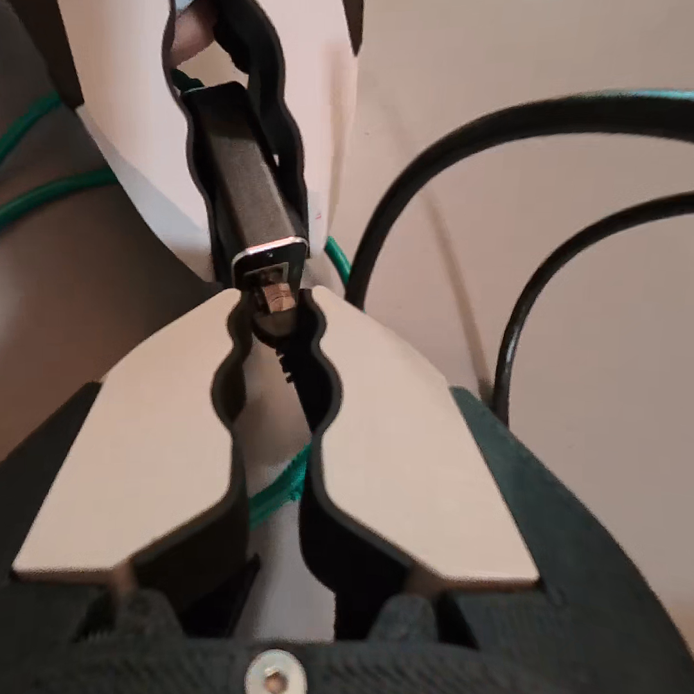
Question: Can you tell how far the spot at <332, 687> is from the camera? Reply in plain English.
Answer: About 5.2 centimetres from the camera.

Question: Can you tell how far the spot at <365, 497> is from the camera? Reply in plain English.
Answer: About 7.6 centimetres from the camera.

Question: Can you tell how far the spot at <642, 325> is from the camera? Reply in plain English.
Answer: About 25.1 centimetres from the camera.

